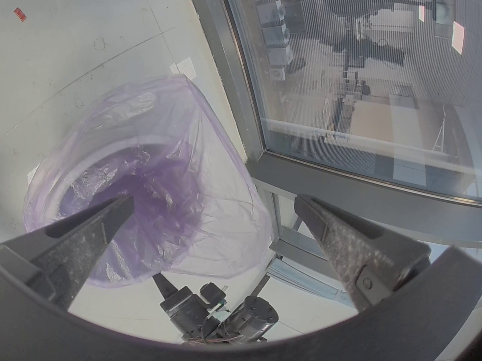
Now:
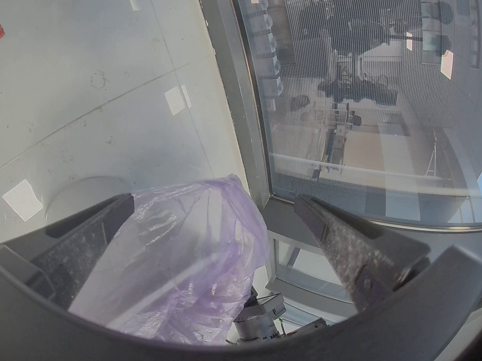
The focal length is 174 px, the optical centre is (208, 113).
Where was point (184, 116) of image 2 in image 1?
[173, 70]
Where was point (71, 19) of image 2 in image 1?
[75, 1]
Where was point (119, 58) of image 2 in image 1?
[115, 26]
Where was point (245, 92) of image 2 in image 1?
[230, 51]
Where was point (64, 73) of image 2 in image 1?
[74, 40]
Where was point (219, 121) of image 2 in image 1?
[207, 77]
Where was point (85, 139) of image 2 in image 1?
[93, 89]
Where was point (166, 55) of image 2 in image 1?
[154, 21]
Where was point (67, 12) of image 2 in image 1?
out of view
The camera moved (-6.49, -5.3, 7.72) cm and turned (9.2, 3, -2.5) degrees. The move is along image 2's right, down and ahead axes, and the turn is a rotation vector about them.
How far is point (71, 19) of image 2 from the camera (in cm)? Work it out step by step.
In image 1: (75, 1)
Lens distortion: too large to triangulate
Estimated depth ≈ 20.7 cm
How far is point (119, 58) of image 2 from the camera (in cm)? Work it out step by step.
In image 1: (115, 26)
Lens distortion: too large to triangulate
Estimated depth ≈ 27.8 cm
